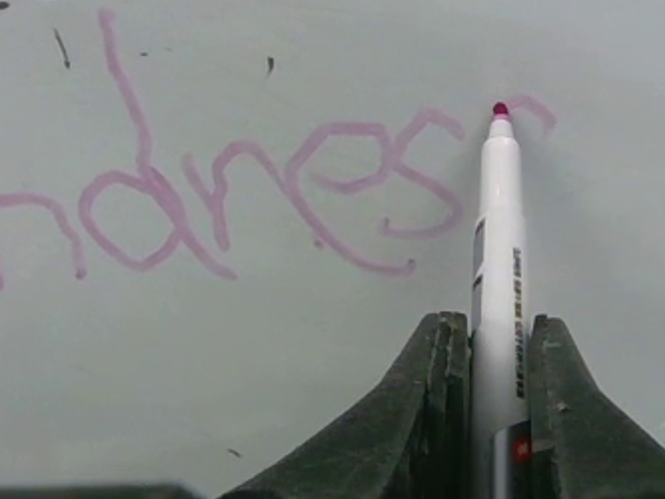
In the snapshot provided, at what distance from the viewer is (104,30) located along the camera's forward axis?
0.184 m

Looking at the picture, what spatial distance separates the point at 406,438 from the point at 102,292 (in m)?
0.144

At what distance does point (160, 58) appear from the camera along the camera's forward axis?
0.611 ft

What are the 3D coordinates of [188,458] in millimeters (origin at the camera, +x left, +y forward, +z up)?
(38, 256, -58)

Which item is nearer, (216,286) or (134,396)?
(216,286)

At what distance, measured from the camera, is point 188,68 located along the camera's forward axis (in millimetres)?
186

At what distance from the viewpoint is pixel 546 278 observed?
0.670 feet

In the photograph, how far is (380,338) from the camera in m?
0.222

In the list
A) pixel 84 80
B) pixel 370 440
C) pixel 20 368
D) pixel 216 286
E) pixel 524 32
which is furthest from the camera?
pixel 20 368

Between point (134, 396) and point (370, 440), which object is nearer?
point (370, 440)

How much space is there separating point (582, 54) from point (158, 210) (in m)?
0.101

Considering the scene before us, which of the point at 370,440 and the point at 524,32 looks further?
the point at 524,32

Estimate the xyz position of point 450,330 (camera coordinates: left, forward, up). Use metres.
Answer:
(-0.019, 0.137, -0.013)

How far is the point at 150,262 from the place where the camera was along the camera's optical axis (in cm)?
21.7

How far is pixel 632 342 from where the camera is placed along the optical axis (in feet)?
0.695

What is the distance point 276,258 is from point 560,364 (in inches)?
4.22

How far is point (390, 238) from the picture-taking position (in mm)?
204

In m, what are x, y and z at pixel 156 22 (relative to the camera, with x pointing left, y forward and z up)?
(0.033, 0.181, 0.045)

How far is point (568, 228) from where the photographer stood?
195 mm

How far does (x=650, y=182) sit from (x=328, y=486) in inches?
5.06

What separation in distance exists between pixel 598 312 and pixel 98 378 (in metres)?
0.129

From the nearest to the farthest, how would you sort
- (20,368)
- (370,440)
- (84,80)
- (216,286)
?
(370,440), (84,80), (216,286), (20,368)

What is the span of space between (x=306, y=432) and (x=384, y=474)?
0.162m
